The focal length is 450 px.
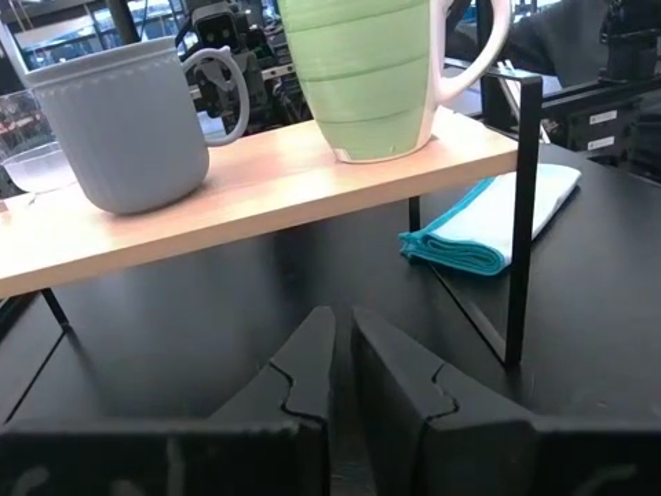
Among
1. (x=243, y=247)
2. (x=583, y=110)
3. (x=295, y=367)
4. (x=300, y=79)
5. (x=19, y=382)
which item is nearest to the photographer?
(x=295, y=367)

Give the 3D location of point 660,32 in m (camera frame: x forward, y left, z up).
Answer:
(0.733, -0.518, 0.339)

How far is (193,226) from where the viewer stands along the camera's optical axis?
23.6 cm

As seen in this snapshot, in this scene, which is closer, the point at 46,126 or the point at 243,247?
the point at 46,126

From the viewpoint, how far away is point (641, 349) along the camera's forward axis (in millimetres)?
294

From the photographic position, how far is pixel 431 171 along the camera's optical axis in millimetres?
235

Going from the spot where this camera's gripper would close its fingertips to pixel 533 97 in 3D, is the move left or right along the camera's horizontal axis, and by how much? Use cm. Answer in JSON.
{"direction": "right", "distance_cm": 9.4}

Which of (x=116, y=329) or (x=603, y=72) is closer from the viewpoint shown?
(x=116, y=329)

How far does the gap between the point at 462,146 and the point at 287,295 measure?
0.234 m

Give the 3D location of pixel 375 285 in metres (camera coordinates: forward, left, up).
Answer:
(0.417, -0.041, -0.035)

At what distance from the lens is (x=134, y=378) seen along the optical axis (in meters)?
0.365

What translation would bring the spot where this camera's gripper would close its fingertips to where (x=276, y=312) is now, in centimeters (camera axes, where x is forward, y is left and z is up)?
(30.0, 5.4, -3.9)

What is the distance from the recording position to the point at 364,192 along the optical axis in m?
0.235

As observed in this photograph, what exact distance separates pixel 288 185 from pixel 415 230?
23.8cm

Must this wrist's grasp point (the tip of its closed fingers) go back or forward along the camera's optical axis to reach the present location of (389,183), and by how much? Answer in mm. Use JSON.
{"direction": "forward", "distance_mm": 125}

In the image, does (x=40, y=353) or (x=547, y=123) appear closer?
(x=40, y=353)

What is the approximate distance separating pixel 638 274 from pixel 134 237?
36.6cm

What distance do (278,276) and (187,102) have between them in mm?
235

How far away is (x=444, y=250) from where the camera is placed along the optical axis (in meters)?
0.415

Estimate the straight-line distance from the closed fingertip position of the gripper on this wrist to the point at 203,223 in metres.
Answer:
0.148

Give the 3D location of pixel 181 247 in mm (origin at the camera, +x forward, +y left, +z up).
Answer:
(233, 80, 0)

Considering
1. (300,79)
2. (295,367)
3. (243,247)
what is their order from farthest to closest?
(243,247)
(300,79)
(295,367)

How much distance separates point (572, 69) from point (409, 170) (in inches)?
33.02

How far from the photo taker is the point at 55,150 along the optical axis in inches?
12.71

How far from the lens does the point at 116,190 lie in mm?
253

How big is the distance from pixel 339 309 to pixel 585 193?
0.989ft

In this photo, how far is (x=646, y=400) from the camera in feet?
0.858
